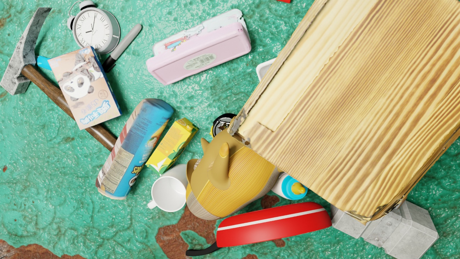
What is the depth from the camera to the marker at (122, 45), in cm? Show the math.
Opposite edges: (140, 24), (104, 70)
Physical span parallel to the image plane ≈ 12.5 cm
Span in the image = √((140 − 104)² + (70 − 24)²) = 58 px
Focal length ≈ 330 px
Distance from the camera = focal length × physical span ÷ span in the image = 330 × 12.5 ÷ 58 = 71.1 cm
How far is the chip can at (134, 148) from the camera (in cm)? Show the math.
Opposite edges: (159, 99), (106, 196)
Physical span parallel to the image plane ≈ 23.5 cm
Span in the image = √((159 − 106)² + (196 − 99)²) = 111 px
Distance from the camera = focal length × physical span ÷ span in the image = 330 × 23.5 ÷ 111 = 69.9 cm
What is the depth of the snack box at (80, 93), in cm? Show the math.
Opposite edges: (69, 52), (101, 122)
Physical span parallel to the image plane ≈ 15.7 cm
Span in the image = √((101 − 69)² + (122 − 52)²) = 77 px
Distance from the camera = focal length × physical span ÷ span in the image = 330 × 15.7 ÷ 77 = 67.3 cm
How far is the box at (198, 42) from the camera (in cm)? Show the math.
Opposite edges: (147, 68), (247, 28)
Physical span parallel to the image plane ≈ 21.1 cm
Span in the image = √((247 − 147)² + (68 − 28)²) = 108 px
Distance from the camera = focal length × physical span ÷ span in the image = 330 × 21.1 ÷ 108 = 64.5 cm
